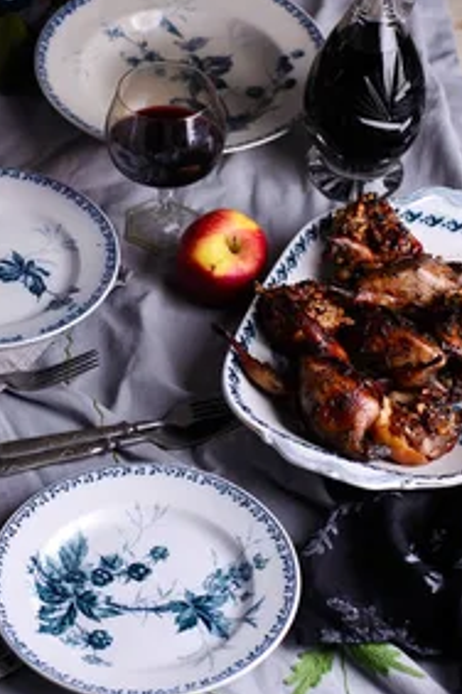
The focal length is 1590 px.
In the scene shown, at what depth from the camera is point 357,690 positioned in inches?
38.6

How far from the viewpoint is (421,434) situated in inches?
42.8

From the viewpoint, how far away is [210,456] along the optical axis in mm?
1129

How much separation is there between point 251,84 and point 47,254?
0.30 metres

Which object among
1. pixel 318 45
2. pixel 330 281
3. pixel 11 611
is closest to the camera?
pixel 11 611

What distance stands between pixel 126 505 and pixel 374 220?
0.32m

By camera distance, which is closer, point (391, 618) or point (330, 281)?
point (391, 618)

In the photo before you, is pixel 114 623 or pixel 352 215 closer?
pixel 114 623

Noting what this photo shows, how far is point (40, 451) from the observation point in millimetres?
1111

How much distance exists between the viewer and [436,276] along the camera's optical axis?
1192 mm

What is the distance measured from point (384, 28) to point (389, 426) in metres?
0.36

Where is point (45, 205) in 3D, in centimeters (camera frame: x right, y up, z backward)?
(-15, 12, -131)

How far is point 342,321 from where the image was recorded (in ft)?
3.81

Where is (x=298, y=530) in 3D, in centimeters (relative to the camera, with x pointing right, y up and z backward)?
(5, -12, -108)

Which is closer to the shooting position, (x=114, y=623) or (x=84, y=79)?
(x=114, y=623)

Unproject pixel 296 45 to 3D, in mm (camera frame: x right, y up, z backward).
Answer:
(61, 282, -1493)

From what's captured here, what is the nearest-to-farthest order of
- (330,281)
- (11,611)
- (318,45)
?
1. (11,611)
2. (330,281)
3. (318,45)

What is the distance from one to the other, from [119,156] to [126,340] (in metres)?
0.14

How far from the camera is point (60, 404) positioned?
116 cm

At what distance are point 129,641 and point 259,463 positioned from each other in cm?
19

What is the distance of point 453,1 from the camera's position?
1643mm

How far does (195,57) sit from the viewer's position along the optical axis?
1491mm

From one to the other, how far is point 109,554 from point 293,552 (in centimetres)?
12
